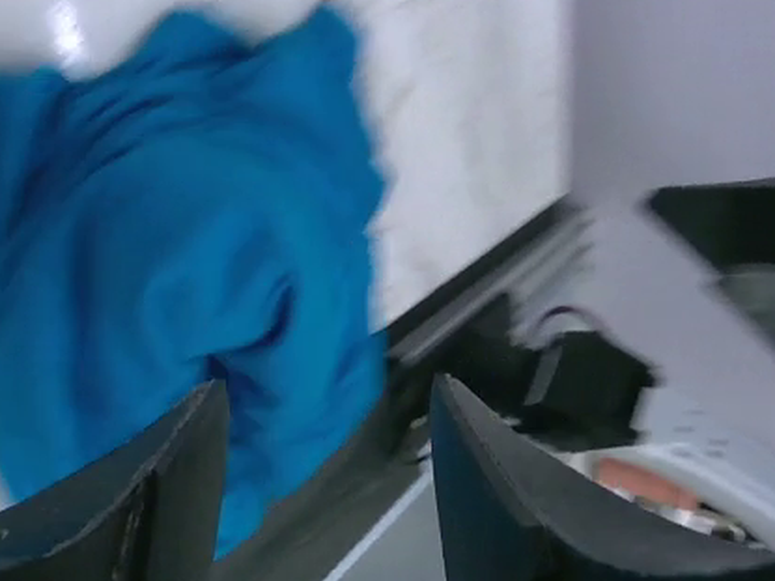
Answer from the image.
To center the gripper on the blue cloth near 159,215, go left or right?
Left.
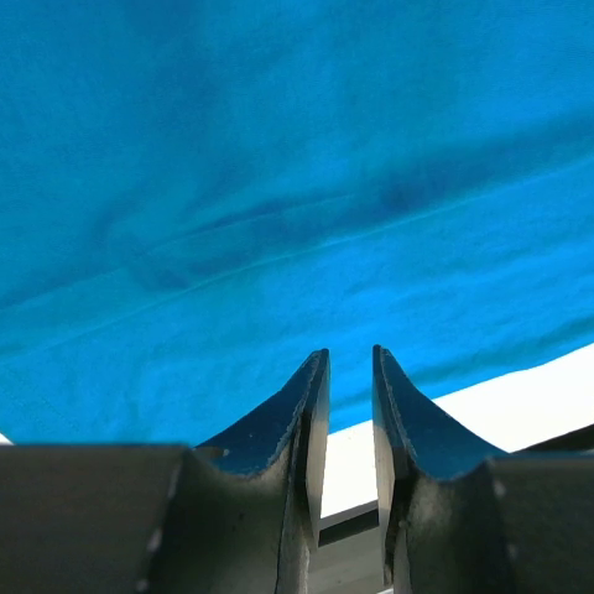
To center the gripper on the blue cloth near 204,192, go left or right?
Left.
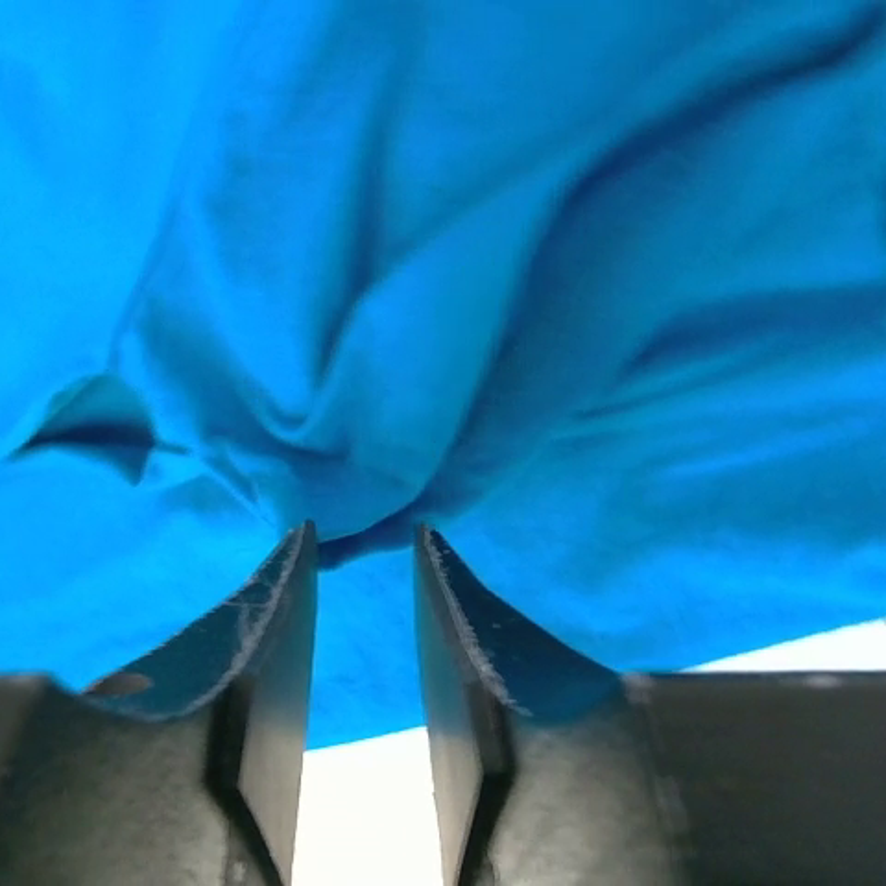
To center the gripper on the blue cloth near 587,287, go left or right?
Right.
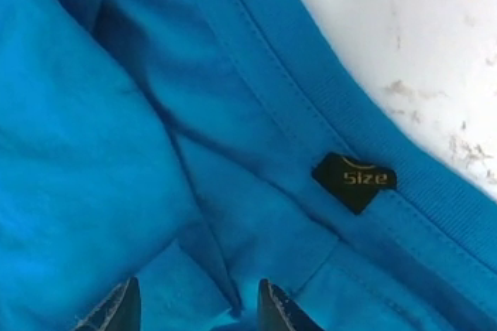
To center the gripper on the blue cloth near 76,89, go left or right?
Left.
